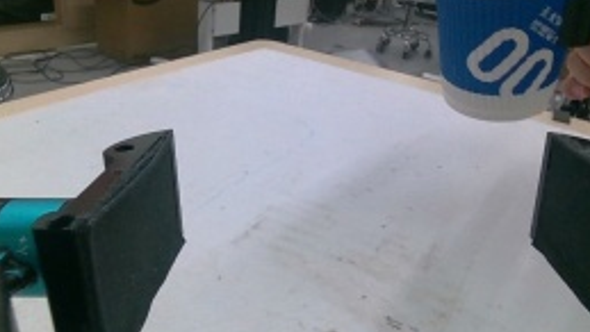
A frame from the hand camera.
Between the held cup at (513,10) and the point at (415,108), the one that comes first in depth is the held cup at (513,10).
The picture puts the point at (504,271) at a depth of 27.9 centimetres.
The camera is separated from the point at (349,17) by 414.8 centimetres.
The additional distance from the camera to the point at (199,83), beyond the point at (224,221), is 21.9 centimetres.
